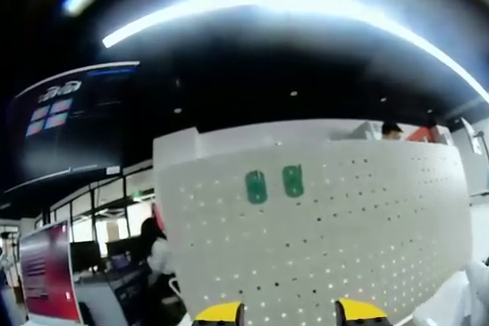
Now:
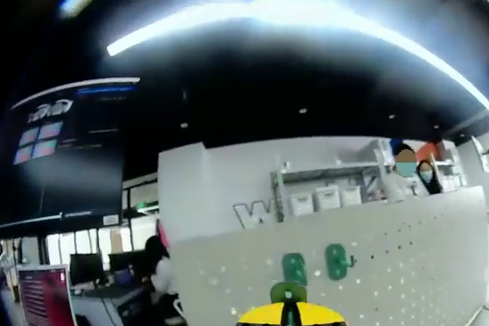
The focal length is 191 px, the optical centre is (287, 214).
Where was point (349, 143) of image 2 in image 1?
[341, 125]
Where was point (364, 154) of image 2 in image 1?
[355, 135]
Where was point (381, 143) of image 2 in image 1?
[372, 125]
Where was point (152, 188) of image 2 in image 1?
[147, 174]
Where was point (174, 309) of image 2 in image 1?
[170, 288]
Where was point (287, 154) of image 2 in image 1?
[278, 136]
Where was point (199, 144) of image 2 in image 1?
[193, 129]
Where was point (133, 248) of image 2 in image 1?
[130, 235]
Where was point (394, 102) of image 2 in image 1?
[385, 85]
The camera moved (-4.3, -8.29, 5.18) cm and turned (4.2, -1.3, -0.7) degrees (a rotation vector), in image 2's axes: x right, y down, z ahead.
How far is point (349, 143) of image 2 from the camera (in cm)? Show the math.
Same point in image 1: (341, 125)
Lens distortion: too large to triangulate
Depth by eye ≈ 298.1 cm
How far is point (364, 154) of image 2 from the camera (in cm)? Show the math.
Same point in image 1: (355, 135)
Lens distortion: too large to triangulate
Depth by eye ≈ 279.3 cm
